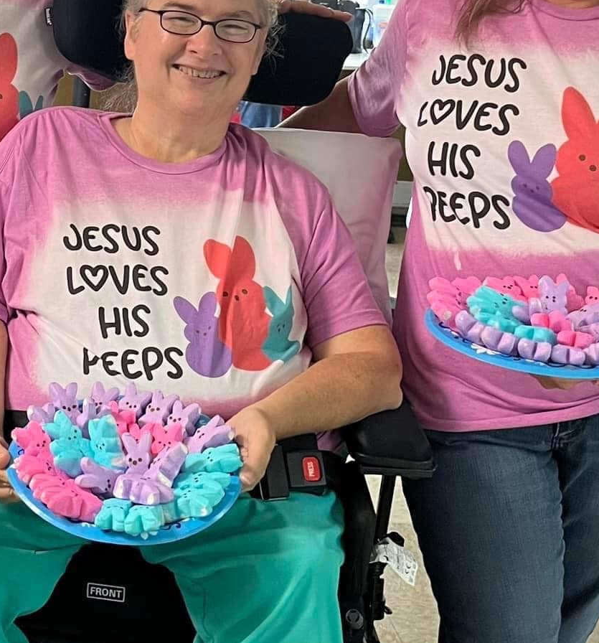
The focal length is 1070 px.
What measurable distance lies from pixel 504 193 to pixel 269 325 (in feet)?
1.15

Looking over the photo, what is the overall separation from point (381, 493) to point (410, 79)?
0.56 metres

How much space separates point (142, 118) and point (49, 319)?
0.32m

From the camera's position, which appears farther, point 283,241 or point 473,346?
point 283,241

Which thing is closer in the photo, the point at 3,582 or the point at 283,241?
the point at 3,582

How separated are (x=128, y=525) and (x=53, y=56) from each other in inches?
31.3

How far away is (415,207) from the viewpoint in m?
1.47

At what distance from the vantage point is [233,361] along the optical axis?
141cm

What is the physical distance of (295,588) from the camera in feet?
3.98

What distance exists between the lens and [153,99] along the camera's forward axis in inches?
57.2

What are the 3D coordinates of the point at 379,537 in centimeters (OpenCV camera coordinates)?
(10, 27, 141)

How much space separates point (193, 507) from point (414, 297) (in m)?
0.51

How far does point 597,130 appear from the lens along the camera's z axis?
4.41 ft

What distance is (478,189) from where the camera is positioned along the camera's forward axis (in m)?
1.37

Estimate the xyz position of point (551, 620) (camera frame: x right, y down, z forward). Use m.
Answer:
(0.31, 0.36, 1.37)

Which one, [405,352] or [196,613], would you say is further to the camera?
[405,352]

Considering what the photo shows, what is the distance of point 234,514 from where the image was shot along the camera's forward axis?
1319 millimetres

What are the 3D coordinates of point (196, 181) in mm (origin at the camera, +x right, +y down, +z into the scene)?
(-142, -193, 1469)

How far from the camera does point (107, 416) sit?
1.21 meters

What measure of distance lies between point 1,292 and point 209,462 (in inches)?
17.5

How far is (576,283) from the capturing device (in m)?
1.38
